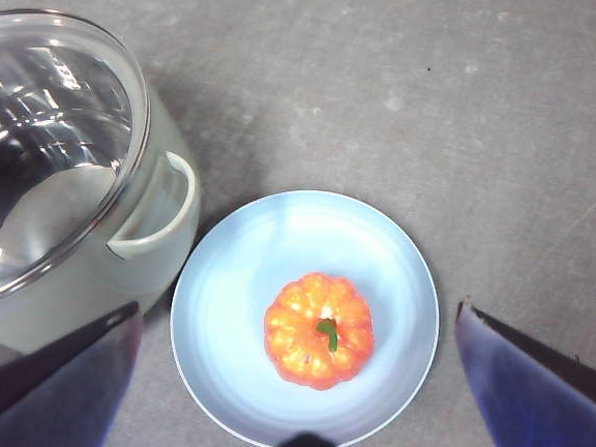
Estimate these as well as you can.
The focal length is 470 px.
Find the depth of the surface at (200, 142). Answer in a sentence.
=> From where the picture was taken, the surface at (200, 142) is about 0.459 m away.
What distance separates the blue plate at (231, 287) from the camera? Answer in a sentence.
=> Along the camera's viewing axis, the blue plate at (231, 287) is 0.387 m out.
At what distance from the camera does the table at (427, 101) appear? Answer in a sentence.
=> Looking through the camera, the table at (427, 101) is about 0.455 m away.
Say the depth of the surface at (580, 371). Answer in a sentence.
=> Relative to the camera, the surface at (580, 371) sits at a depth of 0.092 m.
